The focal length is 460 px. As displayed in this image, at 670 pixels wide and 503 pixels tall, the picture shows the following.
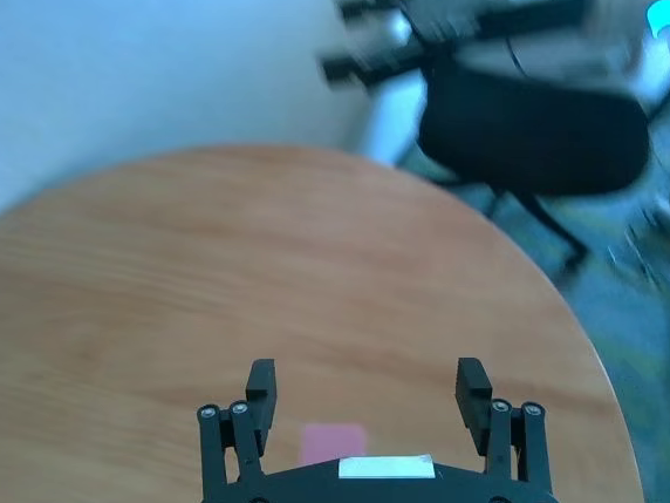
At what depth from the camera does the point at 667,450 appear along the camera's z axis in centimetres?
103.0

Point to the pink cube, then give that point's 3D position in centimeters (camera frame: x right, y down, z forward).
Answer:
(334, 442), at (0.0, 12.8, 30.7)

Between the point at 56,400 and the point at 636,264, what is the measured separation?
4.995 feet

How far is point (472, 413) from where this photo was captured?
0.487 feet

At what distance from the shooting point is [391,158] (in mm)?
1593

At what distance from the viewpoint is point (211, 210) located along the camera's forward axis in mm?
452

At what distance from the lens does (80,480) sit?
0.964 ft

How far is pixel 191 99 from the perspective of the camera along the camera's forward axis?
634 millimetres

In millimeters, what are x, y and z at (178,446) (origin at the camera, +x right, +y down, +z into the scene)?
(-104, 130, 307)

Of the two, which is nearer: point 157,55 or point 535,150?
point 157,55

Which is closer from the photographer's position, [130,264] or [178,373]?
[178,373]

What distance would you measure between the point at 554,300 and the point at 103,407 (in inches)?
14.04

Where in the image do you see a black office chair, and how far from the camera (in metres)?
[531,140], 1.024 metres

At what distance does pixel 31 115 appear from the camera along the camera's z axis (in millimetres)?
447

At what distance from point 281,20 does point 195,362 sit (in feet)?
2.020

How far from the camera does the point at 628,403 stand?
1.099 meters

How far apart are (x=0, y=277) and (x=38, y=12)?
24.3 cm

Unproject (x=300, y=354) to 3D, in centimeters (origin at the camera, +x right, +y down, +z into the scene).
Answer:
(-2.6, 7.8, 35.0)

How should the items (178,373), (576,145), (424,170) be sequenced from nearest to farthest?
(178,373) → (576,145) → (424,170)
